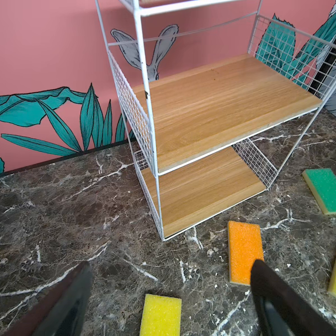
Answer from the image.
Do I correct left or right to get aligned with the yellow sponge at (160, 316)?

Left.

How far back from the lens is the yellow sponge at (160, 316) (inches)?

13.2 inches.

